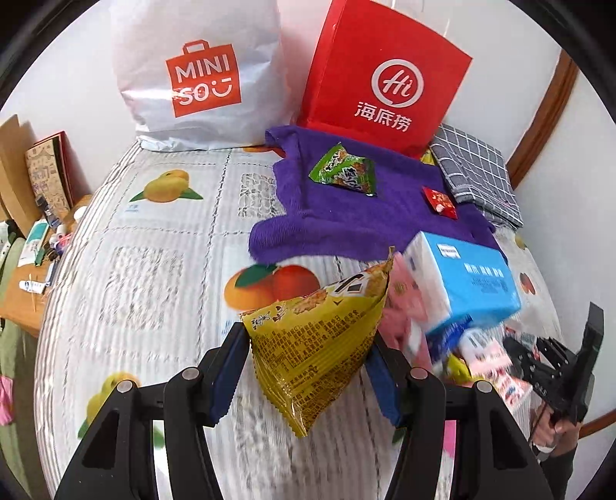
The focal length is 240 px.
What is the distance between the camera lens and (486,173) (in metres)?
0.421

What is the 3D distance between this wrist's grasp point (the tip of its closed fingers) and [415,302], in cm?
8.4

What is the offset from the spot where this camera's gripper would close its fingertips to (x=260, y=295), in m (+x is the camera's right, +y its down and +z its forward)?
(-0.035, -0.011, 0.061)

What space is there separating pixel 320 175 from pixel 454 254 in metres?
0.187

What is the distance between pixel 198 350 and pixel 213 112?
0.274 metres

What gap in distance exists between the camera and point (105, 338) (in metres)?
0.134

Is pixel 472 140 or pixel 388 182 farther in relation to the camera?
pixel 472 140

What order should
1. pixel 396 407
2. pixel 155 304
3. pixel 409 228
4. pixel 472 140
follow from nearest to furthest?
pixel 396 407 → pixel 155 304 → pixel 409 228 → pixel 472 140

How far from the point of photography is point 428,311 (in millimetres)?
185

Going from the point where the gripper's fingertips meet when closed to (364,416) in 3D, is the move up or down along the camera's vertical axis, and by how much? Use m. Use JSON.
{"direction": "down", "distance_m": 0.080}

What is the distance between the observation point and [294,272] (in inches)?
8.34

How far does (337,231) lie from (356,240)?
2.3cm

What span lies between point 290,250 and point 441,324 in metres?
0.147

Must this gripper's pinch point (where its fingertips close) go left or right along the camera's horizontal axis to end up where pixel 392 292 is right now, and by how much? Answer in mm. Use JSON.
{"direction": "right", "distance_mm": 63}

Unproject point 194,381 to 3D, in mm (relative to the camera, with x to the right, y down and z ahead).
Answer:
(-37, 38, 67)

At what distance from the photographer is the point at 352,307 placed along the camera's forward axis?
0.087 m

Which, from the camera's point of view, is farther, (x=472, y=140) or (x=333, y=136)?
(x=472, y=140)

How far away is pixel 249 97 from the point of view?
0.236 meters

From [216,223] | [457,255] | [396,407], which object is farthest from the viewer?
[216,223]

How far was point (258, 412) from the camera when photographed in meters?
0.140

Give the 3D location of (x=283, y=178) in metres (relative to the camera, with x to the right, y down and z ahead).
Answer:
(-0.022, -0.096, 0.243)

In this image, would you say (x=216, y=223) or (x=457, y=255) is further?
(x=216, y=223)

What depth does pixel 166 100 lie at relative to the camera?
0.685 feet

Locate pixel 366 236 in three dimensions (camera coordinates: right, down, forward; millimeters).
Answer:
(58, -28, 214)

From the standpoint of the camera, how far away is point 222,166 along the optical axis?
27.5cm

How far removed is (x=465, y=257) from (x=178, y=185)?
12.70 inches

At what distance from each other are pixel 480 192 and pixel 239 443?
1.688 feet
